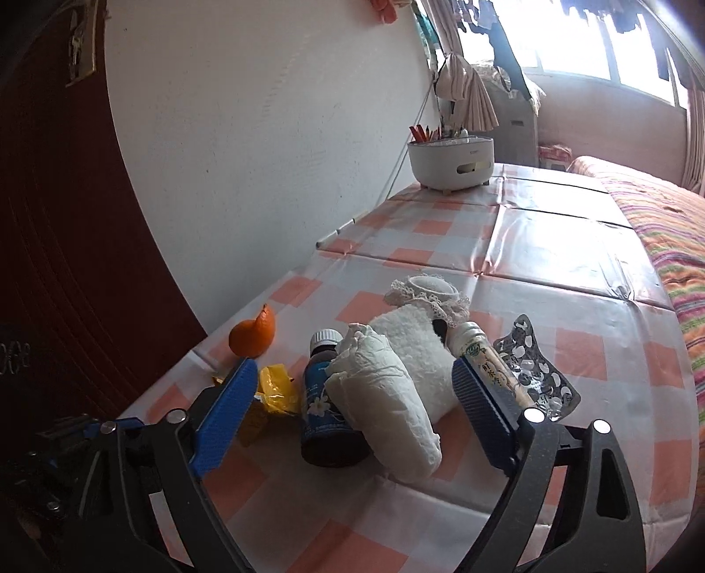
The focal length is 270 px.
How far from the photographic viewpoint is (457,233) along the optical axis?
15.61 inches

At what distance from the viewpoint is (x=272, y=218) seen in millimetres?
604

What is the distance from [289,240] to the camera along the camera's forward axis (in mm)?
658

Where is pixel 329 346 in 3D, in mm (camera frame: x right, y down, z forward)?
(-20, 46, 214)

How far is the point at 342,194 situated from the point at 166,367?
658 mm

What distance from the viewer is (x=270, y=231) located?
610 mm

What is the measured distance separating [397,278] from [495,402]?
259 mm

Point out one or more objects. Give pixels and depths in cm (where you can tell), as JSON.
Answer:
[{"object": "vial", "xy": [489, 370]}, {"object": "crumpled tissue", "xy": [388, 397], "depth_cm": 12.5}, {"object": "brown bottle", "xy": [326, 410], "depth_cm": 15.1}, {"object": "checked tabletop", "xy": [573, 273], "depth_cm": 25.7}]

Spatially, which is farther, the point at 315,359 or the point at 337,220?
the point at 337,220

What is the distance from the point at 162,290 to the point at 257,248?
314 millimetres

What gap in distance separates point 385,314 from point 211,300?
451 mm

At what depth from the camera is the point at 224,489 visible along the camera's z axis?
14.5 centimetres

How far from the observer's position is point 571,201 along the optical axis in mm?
431

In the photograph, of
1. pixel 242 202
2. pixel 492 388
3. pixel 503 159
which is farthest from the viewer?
pixel 503 159

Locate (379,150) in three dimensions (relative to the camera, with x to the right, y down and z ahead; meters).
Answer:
(0.091, -0.498, 0.885)

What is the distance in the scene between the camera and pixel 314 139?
647mm

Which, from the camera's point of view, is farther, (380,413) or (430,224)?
(430,224)

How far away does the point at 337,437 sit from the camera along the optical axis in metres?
0.14
